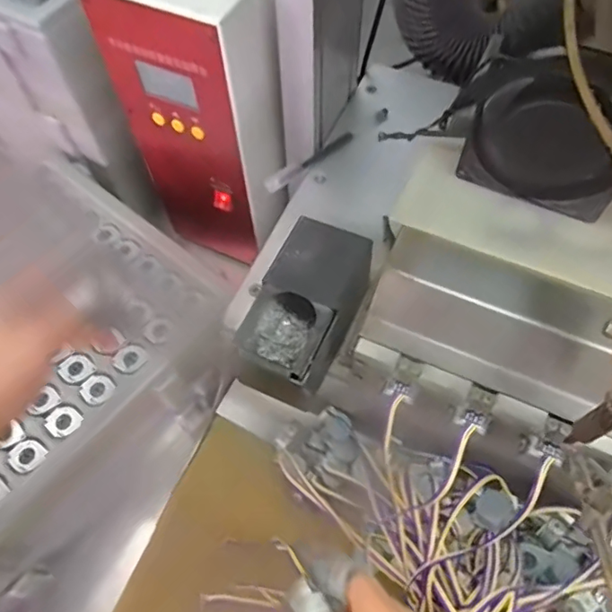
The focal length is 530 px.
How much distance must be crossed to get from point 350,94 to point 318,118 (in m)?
0.08

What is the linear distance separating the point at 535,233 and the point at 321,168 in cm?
21.1

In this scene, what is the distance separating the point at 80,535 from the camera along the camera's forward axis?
0.49 meters

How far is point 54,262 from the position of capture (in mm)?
524

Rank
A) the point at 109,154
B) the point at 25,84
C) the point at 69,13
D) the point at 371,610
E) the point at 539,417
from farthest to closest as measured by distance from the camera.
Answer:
the point at 109,154 → the point at 25,84 → the point at 69,13 → the point at 539,417 → the point at 371,610

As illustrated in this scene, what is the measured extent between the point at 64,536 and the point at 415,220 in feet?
1.32

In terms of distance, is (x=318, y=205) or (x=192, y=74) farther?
(x=318, y=205)

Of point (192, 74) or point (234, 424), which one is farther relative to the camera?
point (234, 424)

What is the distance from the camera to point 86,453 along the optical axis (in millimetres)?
422

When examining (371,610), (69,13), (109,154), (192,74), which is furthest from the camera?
(109,154)

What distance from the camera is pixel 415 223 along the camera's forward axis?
13.27 inches

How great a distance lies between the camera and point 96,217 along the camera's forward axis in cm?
53.2

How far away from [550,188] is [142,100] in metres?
0.33

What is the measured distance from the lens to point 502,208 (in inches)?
13.37

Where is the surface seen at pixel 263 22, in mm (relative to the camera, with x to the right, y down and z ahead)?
(-31, -204, 381)

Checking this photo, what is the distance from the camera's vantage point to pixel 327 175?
47.3cm

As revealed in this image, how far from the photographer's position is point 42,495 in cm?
40.1

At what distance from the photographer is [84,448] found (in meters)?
0.42

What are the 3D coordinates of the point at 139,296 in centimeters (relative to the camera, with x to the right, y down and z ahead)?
(-15.6, -0.9, 49.4)

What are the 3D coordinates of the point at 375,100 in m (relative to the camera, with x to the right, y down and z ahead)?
(0.068, -0.203, 0.520)

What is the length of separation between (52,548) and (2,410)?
0.19m

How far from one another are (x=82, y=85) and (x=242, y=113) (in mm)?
186

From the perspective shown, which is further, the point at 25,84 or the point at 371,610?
the point at 25,84
